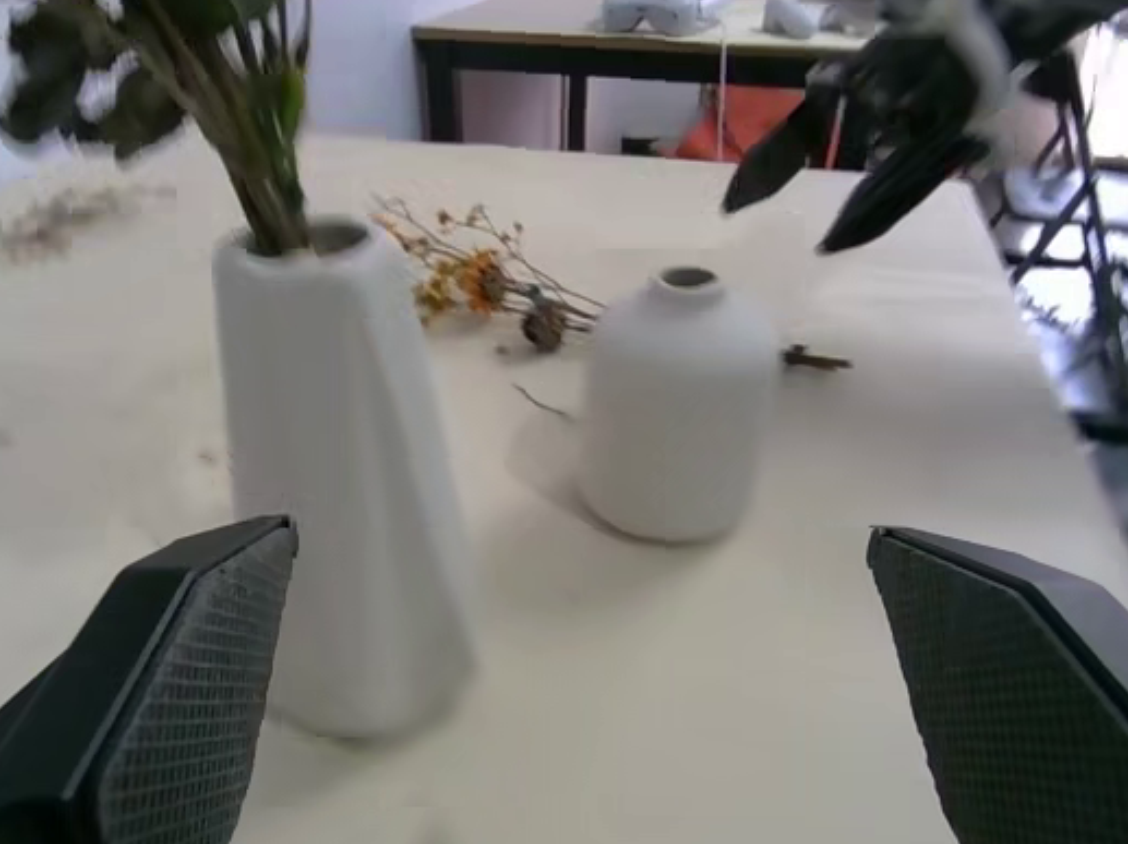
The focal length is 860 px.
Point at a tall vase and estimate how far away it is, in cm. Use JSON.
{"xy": [334, 422], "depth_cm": 21.0}
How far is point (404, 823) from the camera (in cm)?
24.2
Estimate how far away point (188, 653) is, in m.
0.07
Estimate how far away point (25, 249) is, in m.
0.65
